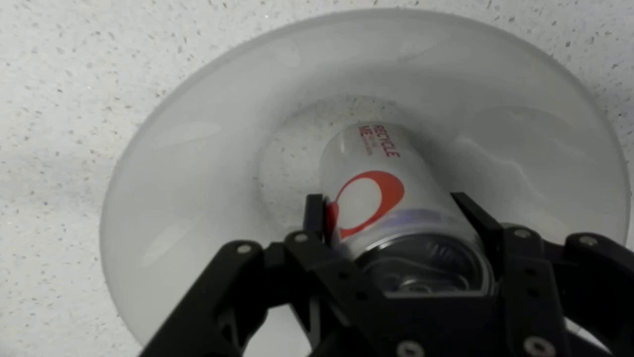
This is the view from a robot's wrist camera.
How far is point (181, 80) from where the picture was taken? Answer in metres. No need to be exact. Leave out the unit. 0.19
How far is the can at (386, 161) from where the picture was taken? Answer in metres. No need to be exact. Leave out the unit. 0.16
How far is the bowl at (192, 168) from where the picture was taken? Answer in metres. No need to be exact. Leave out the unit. 0.15
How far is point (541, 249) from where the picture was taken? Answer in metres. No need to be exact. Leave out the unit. 0.11
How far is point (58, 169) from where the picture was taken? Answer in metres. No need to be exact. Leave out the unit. 0.21
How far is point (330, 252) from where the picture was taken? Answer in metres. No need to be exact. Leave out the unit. 0.11
